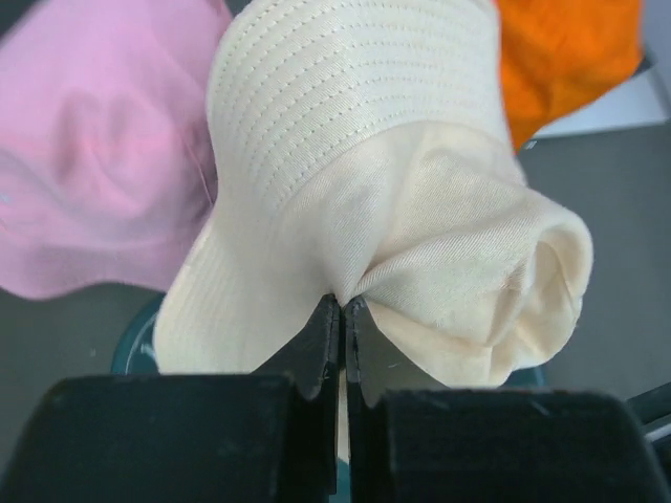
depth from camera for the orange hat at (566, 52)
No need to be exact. Depth: 23 centimeters.
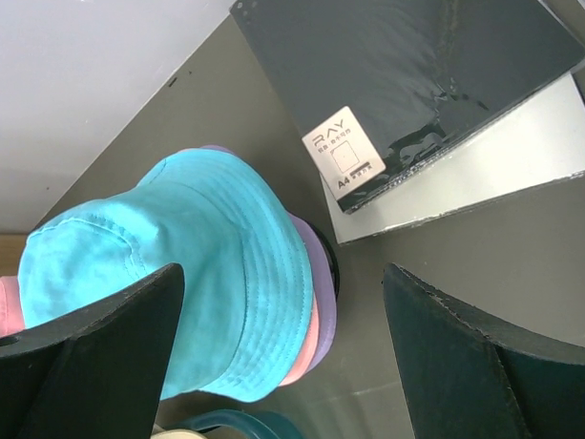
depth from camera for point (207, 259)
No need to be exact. Depth: 26 centimeters.
